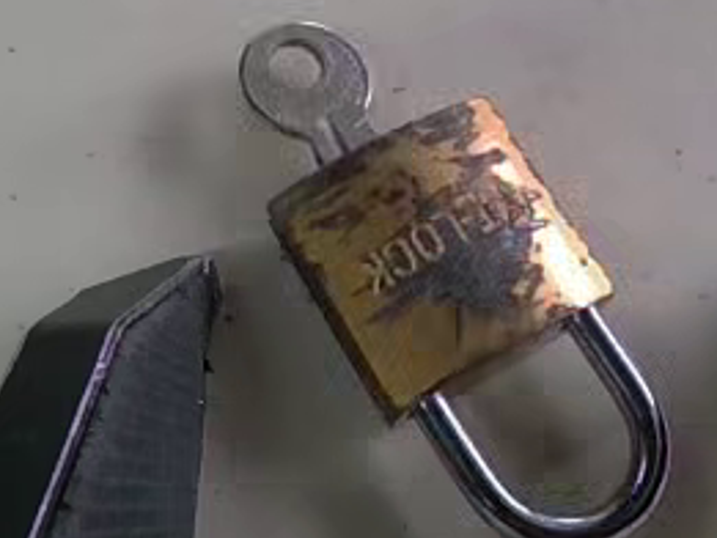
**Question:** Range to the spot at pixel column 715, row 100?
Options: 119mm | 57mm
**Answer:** 119mm

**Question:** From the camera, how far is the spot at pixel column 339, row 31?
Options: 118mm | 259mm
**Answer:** 118mm

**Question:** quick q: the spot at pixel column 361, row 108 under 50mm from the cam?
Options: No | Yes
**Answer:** No

